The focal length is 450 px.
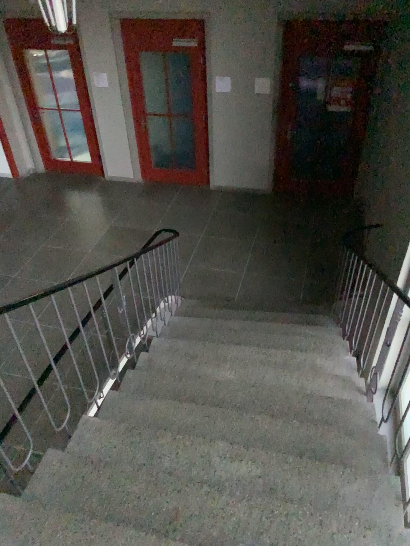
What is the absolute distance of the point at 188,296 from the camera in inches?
192

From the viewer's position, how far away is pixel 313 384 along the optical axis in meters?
3.08

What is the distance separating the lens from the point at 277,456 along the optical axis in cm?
224

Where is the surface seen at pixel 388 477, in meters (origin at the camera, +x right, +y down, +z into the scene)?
(0.89, 1.02, 2.19)

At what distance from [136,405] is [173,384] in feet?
1.20

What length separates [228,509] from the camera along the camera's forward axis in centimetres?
187

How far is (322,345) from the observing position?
379cm

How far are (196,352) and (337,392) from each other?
3.63 ft

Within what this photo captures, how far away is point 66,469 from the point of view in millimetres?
2023

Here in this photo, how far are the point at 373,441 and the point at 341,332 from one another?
171cm

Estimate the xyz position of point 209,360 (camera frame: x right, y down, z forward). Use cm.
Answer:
(4, 70, 338)

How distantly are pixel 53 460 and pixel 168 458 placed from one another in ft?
1.75

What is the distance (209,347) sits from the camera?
364 cm

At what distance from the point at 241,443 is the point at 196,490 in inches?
16.8

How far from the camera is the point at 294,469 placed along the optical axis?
215cm

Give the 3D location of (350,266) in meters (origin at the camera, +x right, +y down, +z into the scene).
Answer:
(1.38, -0.01, 4.27)

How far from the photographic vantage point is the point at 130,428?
7.91 feet
